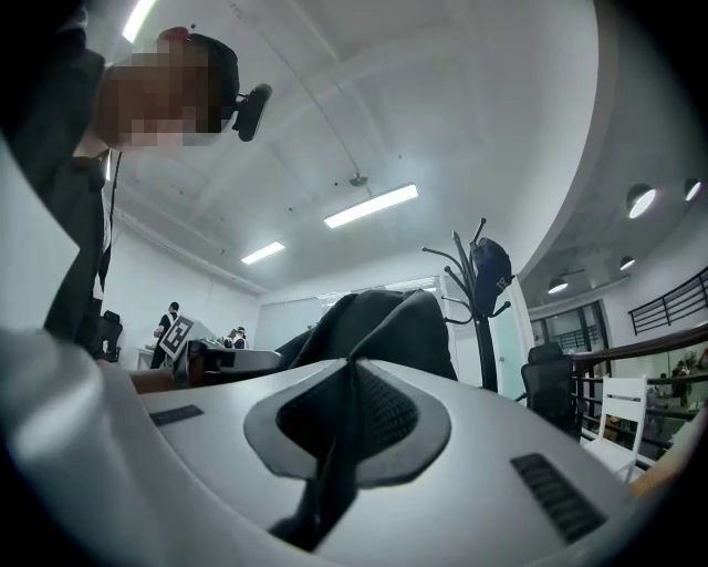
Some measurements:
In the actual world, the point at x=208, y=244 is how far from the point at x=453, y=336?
5.30 meters
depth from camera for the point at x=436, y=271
2.49 meters
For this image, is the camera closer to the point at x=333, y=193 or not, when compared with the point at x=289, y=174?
nope
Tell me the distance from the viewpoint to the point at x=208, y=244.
3.23 meters
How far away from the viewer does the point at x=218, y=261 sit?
3.42 meters
